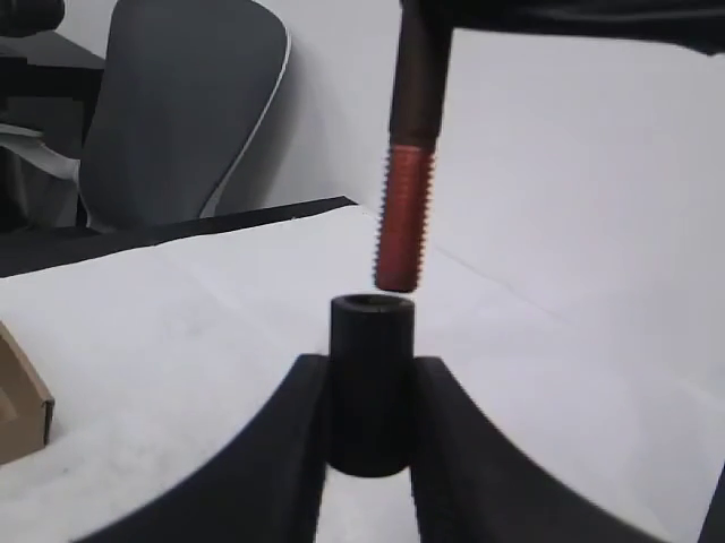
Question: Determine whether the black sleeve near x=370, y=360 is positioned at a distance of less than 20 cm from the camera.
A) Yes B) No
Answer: A

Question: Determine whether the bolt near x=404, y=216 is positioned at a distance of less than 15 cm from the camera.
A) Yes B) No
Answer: A

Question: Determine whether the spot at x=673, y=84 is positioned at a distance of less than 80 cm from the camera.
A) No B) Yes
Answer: B

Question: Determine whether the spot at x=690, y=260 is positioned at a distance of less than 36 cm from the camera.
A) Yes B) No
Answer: B

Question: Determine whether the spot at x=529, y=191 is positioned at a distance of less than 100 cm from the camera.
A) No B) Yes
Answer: B

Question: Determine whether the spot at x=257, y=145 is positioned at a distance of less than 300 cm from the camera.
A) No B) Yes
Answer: B

